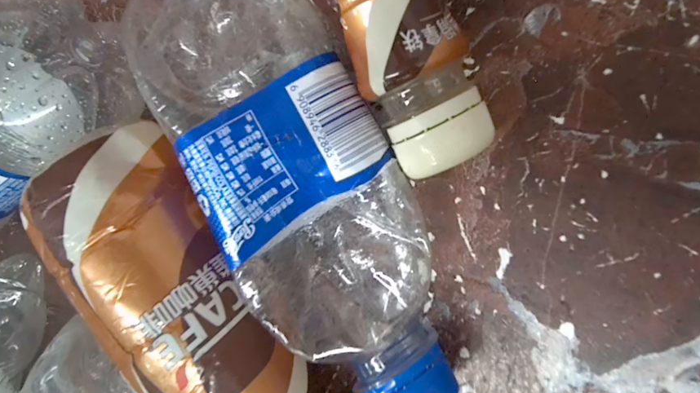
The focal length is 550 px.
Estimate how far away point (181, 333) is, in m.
0.171
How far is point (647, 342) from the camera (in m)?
0.176
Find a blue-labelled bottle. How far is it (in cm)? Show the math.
Location: (303, 188)
Opposite edges: (217, 236), (389, 149)
Size in pixels = √((389 − 217)² + (236 − 149)²) = 193 px
True size ≈ 5.8 cm
Distance from the camera = focal length × true size ÷ size in pixels = 550 × 5.8 ÷ 193 = 16.5 cm
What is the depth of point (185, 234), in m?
0.181
